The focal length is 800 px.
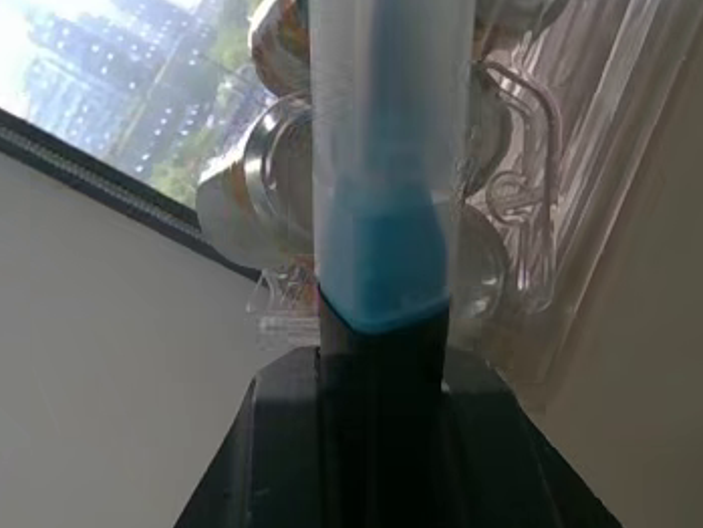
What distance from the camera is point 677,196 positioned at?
26.7cm

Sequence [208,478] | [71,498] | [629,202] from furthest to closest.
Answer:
[71,498] > [629,202] > [208,478]

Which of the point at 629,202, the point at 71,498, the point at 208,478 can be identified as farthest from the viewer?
the point at 71,498

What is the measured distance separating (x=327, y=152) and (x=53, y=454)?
21.12 inches

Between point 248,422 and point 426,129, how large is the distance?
0.032 metres

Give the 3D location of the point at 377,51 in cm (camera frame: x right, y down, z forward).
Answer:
(0.2, -1.8, 6.8)

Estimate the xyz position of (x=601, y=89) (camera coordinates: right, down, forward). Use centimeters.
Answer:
(9.0, -6.3, 29.8)

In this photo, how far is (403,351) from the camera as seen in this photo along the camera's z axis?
0.075m

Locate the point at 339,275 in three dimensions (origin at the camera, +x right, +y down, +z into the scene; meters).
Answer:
(-0.001, 0.001, 0.075)

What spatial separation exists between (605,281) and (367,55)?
0.742ft

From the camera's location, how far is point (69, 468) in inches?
21.55

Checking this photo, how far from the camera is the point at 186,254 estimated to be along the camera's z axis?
0.590m

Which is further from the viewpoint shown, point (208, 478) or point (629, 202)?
point (629, 202)

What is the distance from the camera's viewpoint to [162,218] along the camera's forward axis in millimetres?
583

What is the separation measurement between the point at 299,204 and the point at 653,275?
5.15 inches

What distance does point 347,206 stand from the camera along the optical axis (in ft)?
0.237

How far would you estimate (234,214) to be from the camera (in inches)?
13.32

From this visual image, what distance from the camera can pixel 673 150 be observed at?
0.281 meters

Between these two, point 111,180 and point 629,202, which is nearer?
point 629,202

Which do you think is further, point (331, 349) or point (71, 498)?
point (71, 498)

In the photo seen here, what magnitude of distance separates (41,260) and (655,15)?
0.421 metres

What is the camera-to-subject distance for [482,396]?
0.263 feet

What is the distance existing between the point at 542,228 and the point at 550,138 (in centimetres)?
3.2
